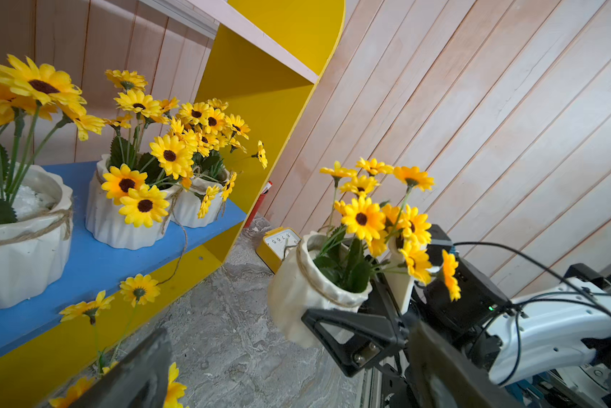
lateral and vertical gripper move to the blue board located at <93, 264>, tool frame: Left 207mm; down 86mm.
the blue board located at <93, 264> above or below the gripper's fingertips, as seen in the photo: Above.
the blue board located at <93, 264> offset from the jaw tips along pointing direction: 135mm.
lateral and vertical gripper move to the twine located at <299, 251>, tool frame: Right 10mm; down 68mm.
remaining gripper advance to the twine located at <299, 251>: 132mm.
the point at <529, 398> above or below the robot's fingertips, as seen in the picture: Below.
